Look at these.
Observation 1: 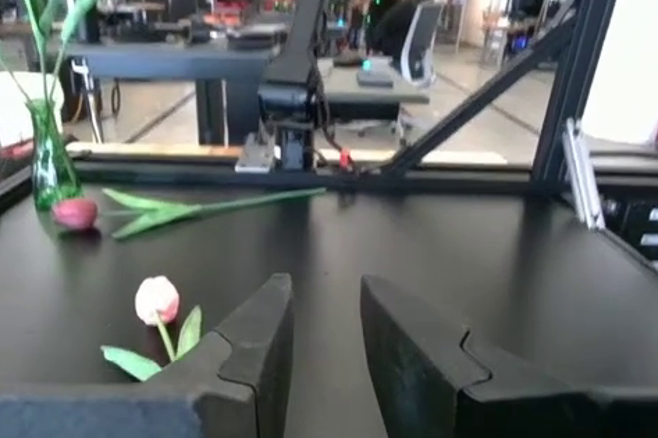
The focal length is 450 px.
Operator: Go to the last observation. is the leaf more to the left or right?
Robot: left
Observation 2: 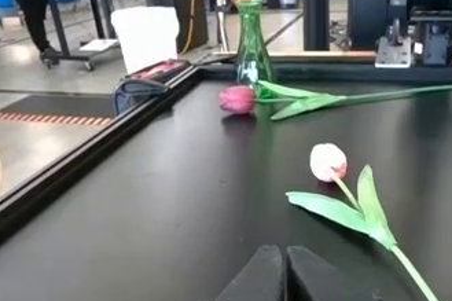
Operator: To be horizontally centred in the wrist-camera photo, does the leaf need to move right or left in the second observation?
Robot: left
